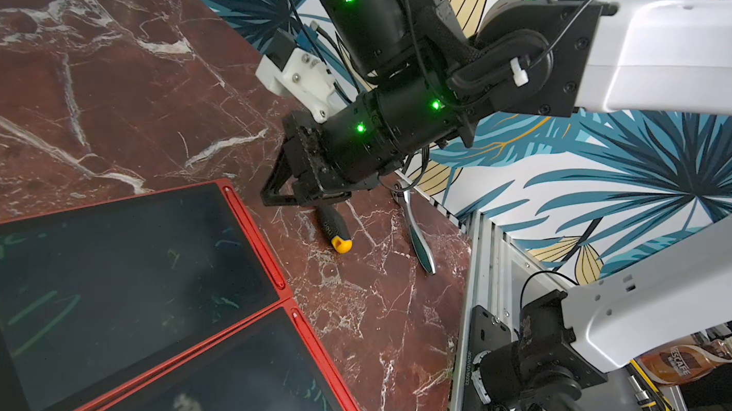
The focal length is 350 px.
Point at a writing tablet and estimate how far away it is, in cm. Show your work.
Position in the image: (63, 302)
Edges: (50, 213), (133, 383)
Size in pixels = √((133 − 50)² + (383 − 213)²) = 189 px
Physical size ≈ 14.2 cm
Depth = focal length × physical size / size in pixels = 350 × 14.2 / 189 = 26.3 cm
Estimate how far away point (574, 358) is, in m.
0.328
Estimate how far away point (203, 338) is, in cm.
28.9
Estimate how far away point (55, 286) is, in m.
0.252
